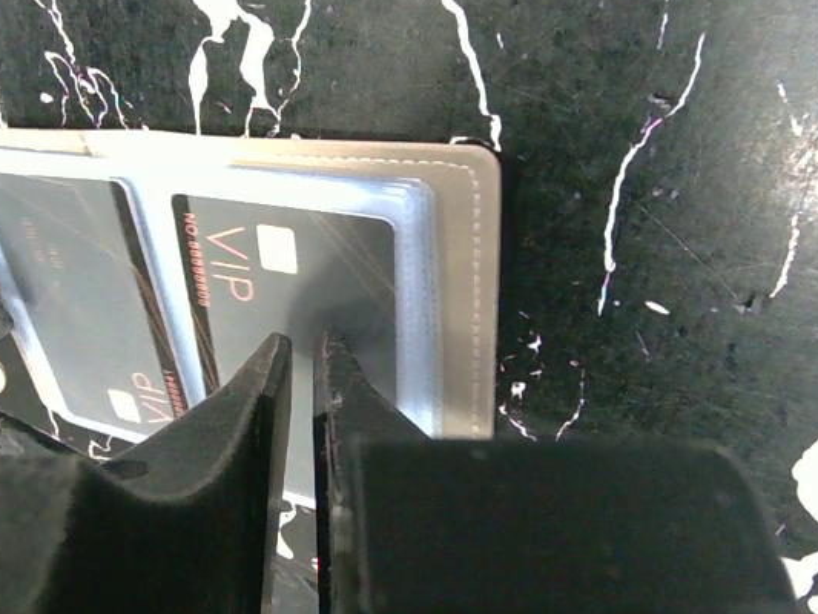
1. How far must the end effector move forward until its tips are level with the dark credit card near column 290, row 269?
1.5 centimeters
